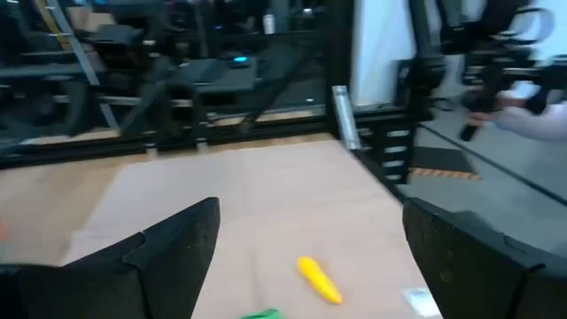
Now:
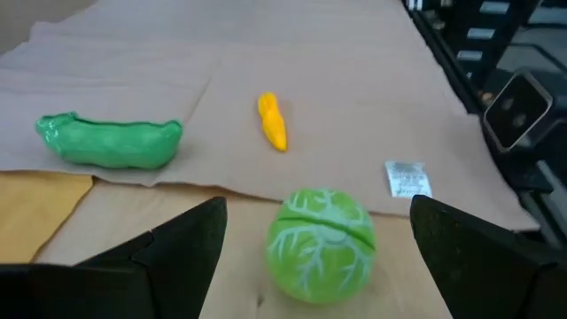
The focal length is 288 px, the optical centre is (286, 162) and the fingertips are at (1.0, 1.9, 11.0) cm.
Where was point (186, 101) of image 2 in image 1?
[248, 281]
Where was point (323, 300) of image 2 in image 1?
out of view
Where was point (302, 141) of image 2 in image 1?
[348, 291]
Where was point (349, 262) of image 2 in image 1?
out of view
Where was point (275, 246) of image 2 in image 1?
out of view
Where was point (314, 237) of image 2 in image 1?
out of view
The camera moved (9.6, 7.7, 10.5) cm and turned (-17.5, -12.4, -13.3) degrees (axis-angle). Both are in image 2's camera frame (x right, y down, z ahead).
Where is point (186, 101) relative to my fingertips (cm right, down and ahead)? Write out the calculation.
Match in image 1: (248, 281)
Lens distortion: small
With the camera's turn undone = (248, 281) rotated by (17.5, 12.4, 13.3) degrees = (296, 183)
Disparity in x = 296 − 186 = 110 px
Pixels from centre = 296 − 286 = 10 px
Depth = (focal length × move right − pixels from centre × move ahead) ÷ disparity = (288 × 9.6 − 10 × 10.5) ÷ 110 = (2764.8 − 105) ÷ 110 = 2659.8 ÷ 110 = 24.2 cm
Right of the camera = (x − centre x) × depth ÷ focal length = (186 − 286) × 24.2 ÷ 288 = -8.4 cm
Down from the camera = (y − centre y) × depth ÷ focal length = (101 − 162) × 24.2 ÷ 288 = -5.1 cm
From the fingertips = (right, down, depth) − fingertips = (-8.4, -5.1, 24.2) − (1.0, 1.9, 11.0) = (-9.4, -7.0, 13.2) cm
If I closed now, would that point be between the fingertips? no
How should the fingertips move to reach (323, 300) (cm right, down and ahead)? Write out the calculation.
Match in image 1: out of view, so can't triangulate
Estimated depth ≈ 11.3 cm
Right of the camera = (x − centre x) × depth ÷ focal length = (323 − 286) × 11.3 ÷ 288 = 1.5 cm
Down from the camera = (y − centre y) × depth ÷ focal length = (300 − 162) × 11.3 ÷ 288 = 5.4 cm
From the fingertips = (right, down, depth) − fingertips = (1.5, 5.4, 11.3) − (1.0, 1.9, 11.0) = (0.5, 3.5, 0.3) cm
If I closed now, would that point be between the fingertips? no
